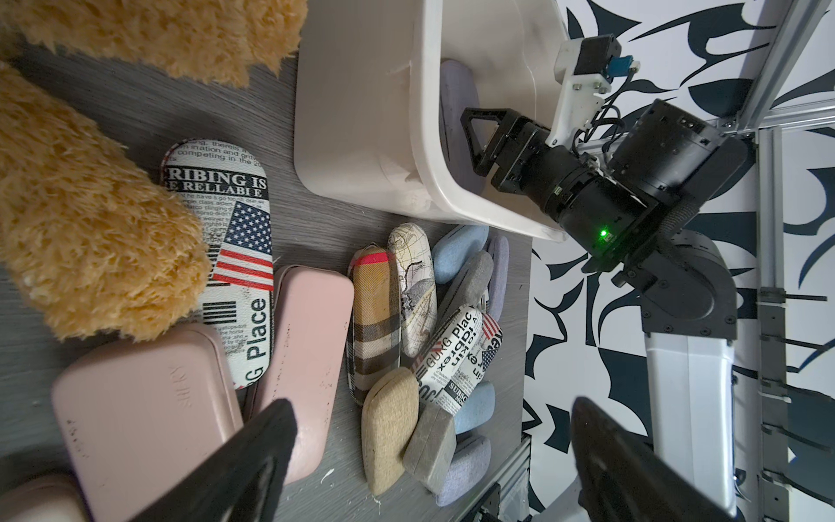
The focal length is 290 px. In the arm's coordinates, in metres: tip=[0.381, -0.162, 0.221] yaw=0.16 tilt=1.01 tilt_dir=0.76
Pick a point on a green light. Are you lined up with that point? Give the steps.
Green light: pixel (603, 233)
Going straight down, the gripper lands at: (226, 336)
Gap right in the picture: about 0.211 m
Gap up in the picture: about 0.068 m
Picture right, in the arm's axes = (cos(yaw), sin(yaw)) = (cos(0.16), sin(0.16)) = (0.987, 0.159)
Picture up, in the arm's axes = (-sin(yaw), cos(yaw)) = (-0.159, 0.987)
Move = gap right * picture right + gap up * picture up = 0.211 * (0.987, 0.159) + 0.068 * (-0.159, 0.987) = (0.197, 0.101) m
New position = tip + move = (0.381, -0.162) + (0.197, 0.101) = (0.578, -0.061) m
Length of the move = sqrt(0.197^2 + 0.101^2) = 0.221 m
Lined up (within 0.02 m)? 0.221 >= 0.02, so no
